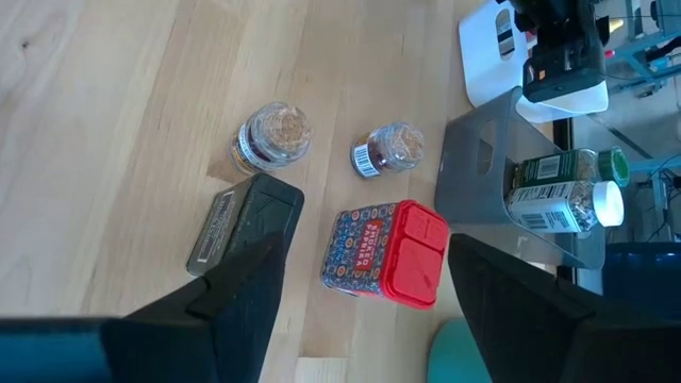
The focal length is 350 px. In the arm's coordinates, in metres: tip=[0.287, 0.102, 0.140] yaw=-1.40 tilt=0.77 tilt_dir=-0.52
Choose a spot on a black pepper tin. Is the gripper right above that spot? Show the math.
Black pepper tin: at (230, 230)
Where the gripper would land: (235, 254)
Offset right in the picture ≈ -0.023 m
Offset up in the picture ≈ 0.011 m
Picture right, in the arm's axes = (cos(yaw), sin(yaw)) = (cos(-1.40), sin(-1.40)) = (0.170, -0.985)
Picture up, in the arm's axes = (-sin(yaw), cos(yaw)) = (0.985, 0.170)
Move = offset right × picture right + offset up × picture up = -0.023 × (0.170, -0.985) + 0.011 × (0.985, 0.170) = (0.007, 0.025) m
New position = tip + move = (0.287, 0.102) + (0.007, 0.025) = (0.294, 0.127) m
Distance to move = √(0.007² + 0.025²) = 0.026 m
Lined up (within 0.02 m)? 0.026 ≥ 0.02, so no
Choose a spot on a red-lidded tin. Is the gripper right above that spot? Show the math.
Red-lidded tin: at (383, 250)
Where the gripper would land: (235, 254)
Offset right in the picture ≈ 0.078 m
Offset up in the picture ≈ 0.003 m
Picture right, in the arm's axes = (cos(yaw), sin(yaw)) = (cos(-1.40), sin(-1.40)) = (0.170, -0.985)
Picture up, in the arm's axes = (-sin(yaw), cos(yaw)) = (0.985, 0.170)
Move = offset right × picture right + offset up × picture up = 0.078 × (0.170, -0.985) + 0.003 × (0.985, 0.170) = (0.016, -0.076) m
New position = tip + move = (0.287, 0.102) + (0.016, -0.076) = (0.303, 0.026) m
Distance to move = √(0.016² + (-0.076)²) = 0.078 m
Lined up (within 0.02 m)? 0.078 ≥ 0.02, so no
